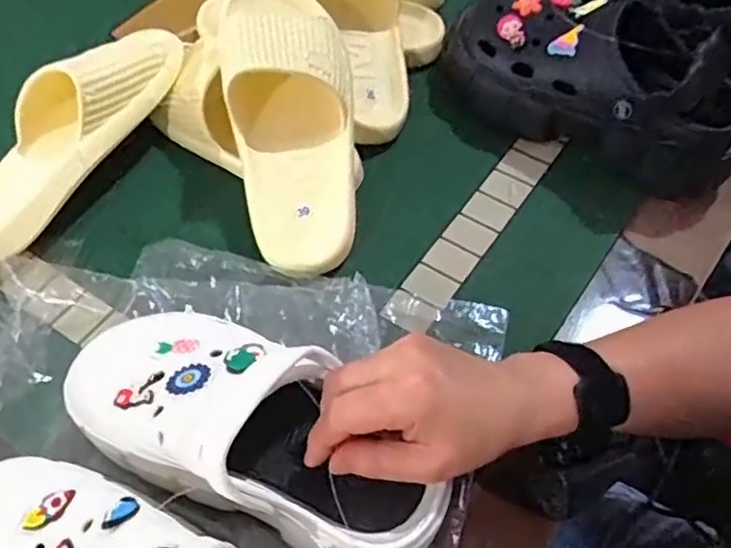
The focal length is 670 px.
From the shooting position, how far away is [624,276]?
542 mm

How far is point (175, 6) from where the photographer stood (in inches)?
29.31

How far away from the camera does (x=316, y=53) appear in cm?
54.1

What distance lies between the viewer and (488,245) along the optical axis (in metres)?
0.555

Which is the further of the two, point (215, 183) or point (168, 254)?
point (215, 183)

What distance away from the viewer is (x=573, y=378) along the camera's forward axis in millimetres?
380

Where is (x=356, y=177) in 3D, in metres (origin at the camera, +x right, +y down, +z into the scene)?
(-0.007, -0.081, 0.567)

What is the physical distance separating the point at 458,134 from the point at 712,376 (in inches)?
13.06

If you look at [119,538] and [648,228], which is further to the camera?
[648,228]

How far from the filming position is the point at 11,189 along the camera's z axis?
0.558m

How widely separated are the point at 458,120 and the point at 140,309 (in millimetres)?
334

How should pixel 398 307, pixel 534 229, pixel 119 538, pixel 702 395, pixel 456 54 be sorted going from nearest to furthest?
pixel 119 538 → pixel 702 395 → pixel 398 307 → pixel 534 229 → pixel 456 54

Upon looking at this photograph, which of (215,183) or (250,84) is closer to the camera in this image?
(250,84)

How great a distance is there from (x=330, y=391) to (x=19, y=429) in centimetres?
23.9

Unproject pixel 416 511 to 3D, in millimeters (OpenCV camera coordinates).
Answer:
(29, 134, 366)

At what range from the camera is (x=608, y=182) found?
0.586 m

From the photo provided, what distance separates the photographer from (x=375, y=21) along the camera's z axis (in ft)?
2.121

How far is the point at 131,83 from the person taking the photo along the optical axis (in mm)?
580

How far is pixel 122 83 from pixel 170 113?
1.85 inches

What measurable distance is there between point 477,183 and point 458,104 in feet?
0.243

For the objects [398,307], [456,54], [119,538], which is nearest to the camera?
[119,538]

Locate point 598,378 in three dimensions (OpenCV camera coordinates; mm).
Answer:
(136, 61, 382)

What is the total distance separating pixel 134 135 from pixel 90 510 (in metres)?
0.347
